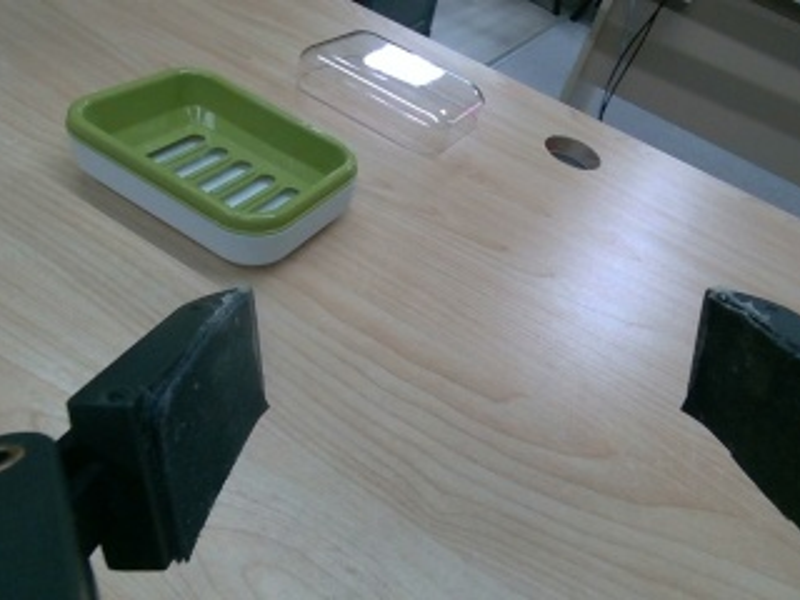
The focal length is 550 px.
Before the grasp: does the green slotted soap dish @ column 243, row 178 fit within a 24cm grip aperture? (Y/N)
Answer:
Y
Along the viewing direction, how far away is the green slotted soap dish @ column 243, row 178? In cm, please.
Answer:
30.3
